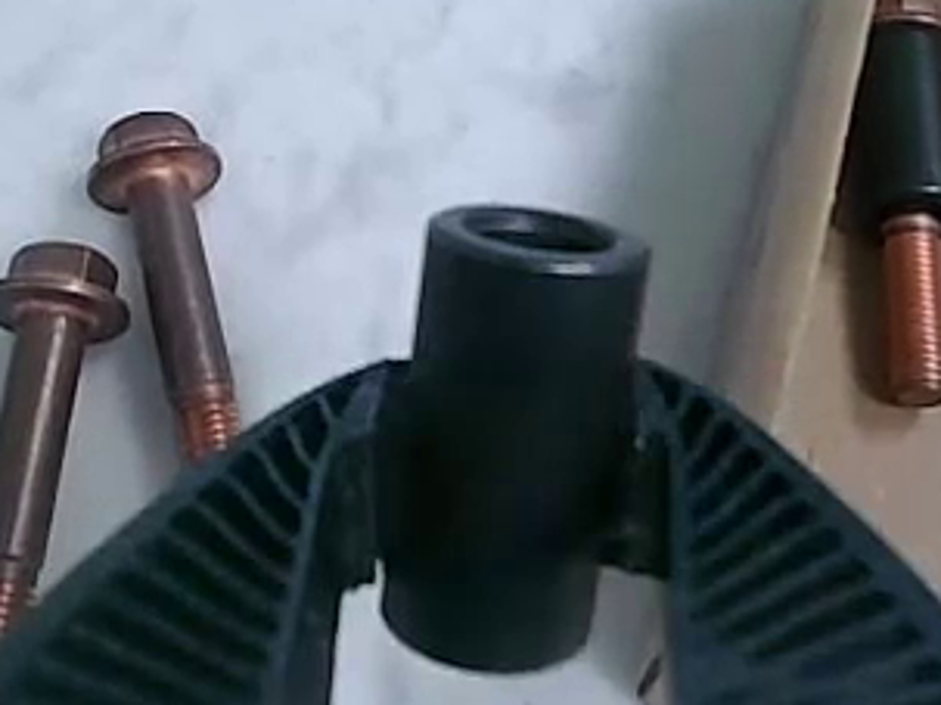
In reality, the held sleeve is 2.3 centimeters wide.
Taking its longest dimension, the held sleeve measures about 4.2 centimeters.
